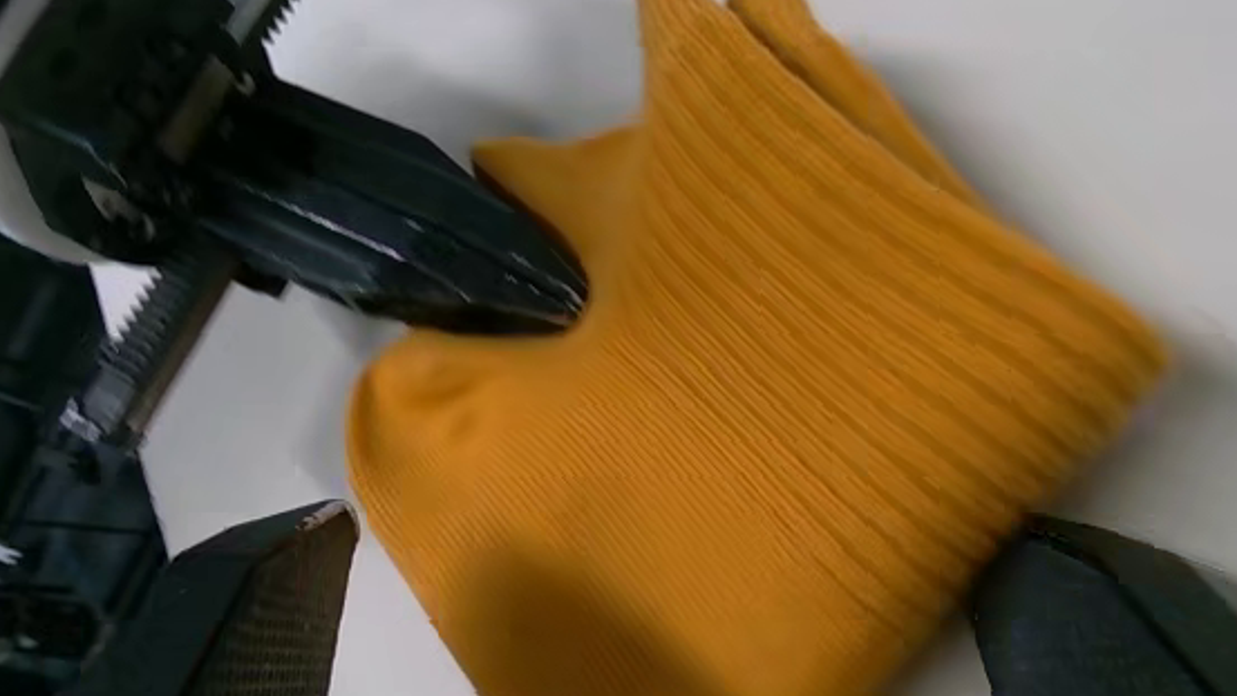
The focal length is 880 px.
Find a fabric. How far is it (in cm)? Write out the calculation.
Location: (683, 520)
Edges: (450, 647), (936, 155)
Apparent span = √((936 − 450)² + (647 − 155)²) = 692 px
Real span ≈ 8.8 cm
Depth = focal length × real span ÷ apparent span = 880 × 8.8 ÷ 692 = 11.2 cm
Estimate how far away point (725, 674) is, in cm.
10.1
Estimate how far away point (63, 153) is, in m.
0.14
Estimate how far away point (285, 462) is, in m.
0.22
